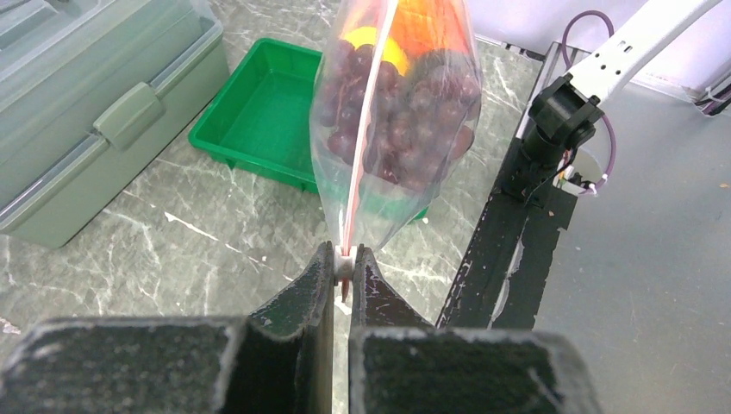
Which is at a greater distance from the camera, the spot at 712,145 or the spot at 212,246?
The spot at 712,145
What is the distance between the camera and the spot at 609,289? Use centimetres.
52.2 centimetres
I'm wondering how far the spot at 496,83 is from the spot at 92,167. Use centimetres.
67.8 centimetres
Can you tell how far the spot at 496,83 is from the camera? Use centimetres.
70.0 centimetres
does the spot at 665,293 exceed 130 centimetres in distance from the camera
No
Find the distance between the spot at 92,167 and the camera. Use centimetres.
50.4 centimetres
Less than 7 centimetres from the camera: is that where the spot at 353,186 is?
No
